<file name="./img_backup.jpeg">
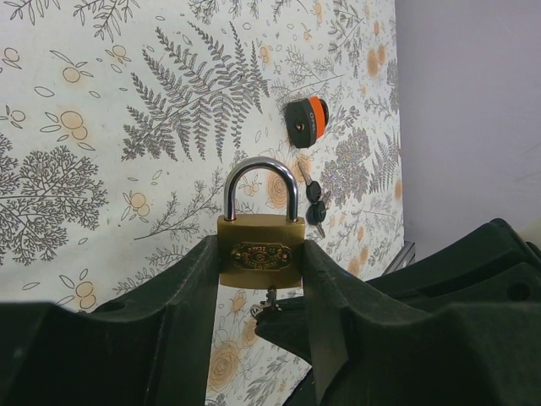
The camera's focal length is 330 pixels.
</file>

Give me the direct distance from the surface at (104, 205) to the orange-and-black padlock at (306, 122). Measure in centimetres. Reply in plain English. Straight line: 19.8 centimetres.
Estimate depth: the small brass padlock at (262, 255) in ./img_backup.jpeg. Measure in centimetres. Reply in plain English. Maybe 13.5 centimetres.
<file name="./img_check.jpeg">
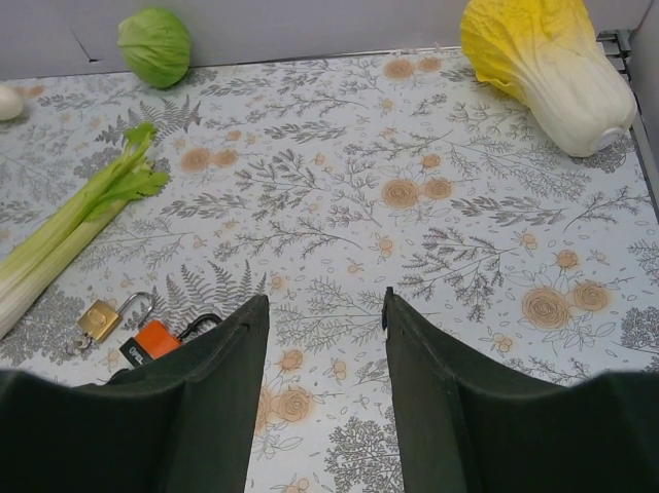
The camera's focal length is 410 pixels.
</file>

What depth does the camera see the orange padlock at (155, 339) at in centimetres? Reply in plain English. Looks like 37.8 centimetres.
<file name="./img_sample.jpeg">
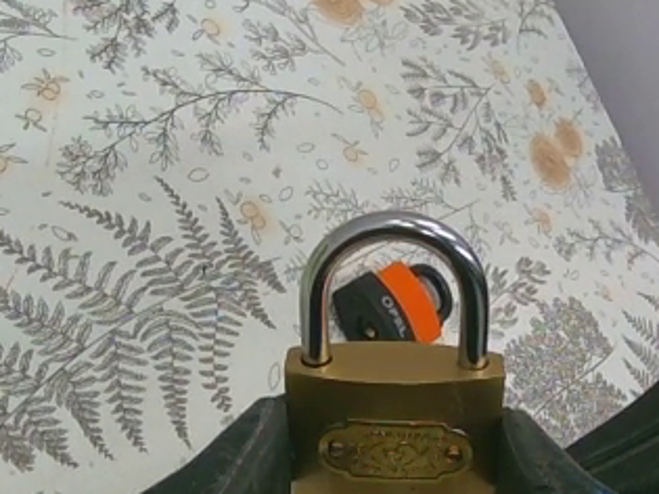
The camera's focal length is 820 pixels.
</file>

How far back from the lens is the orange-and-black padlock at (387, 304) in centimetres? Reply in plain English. Looks like 36.2 centimetres.
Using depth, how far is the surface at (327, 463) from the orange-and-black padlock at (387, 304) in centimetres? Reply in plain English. ~25.2 centimetres
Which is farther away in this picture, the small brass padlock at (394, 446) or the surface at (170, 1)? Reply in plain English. That's the surface at (170, 1).
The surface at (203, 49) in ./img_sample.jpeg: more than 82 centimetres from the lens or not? Nope
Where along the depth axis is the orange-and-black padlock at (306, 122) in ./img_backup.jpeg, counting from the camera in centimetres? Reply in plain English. Looks like 31.6 centimetres.
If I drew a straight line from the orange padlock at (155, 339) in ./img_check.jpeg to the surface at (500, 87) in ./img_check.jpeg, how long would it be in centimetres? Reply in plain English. I get 46.4 centimetres.
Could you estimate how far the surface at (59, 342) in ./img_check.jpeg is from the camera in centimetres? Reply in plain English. The camera is 41.6 centimetres from the surface at (59, 342) in ./img_check.jpeg.
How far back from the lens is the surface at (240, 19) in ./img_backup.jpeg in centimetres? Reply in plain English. 27.1 centimetres, roughly.
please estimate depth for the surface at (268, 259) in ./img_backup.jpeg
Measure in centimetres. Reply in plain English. About 13.5 centimetres from the camera.
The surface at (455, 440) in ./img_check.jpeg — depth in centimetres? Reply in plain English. Maybe 6.5 centimetres.
